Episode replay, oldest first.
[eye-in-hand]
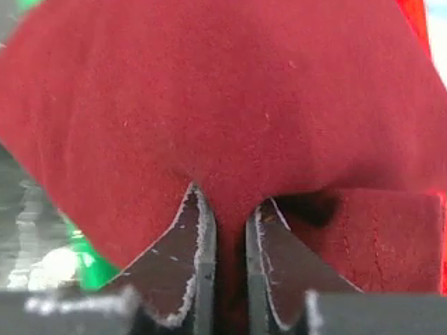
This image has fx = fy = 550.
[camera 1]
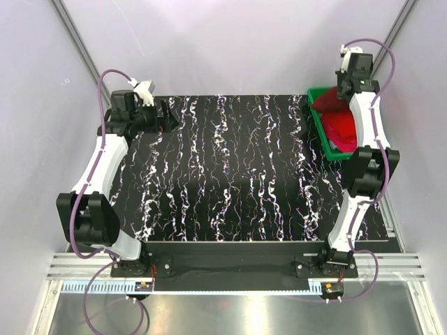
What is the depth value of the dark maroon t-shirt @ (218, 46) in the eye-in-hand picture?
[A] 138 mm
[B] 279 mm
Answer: [A] 138 mm
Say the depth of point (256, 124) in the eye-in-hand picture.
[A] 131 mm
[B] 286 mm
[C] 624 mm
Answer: [A] 131 mm
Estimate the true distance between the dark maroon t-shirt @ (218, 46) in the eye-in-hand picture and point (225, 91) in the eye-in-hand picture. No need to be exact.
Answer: 13 mm
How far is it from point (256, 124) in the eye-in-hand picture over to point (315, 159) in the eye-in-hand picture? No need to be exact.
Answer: 16 mm
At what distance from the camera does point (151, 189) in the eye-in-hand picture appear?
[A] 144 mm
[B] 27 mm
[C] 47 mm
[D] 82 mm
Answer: [A] 144 mm
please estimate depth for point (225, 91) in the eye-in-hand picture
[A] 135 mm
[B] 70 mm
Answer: [A] 135 mm
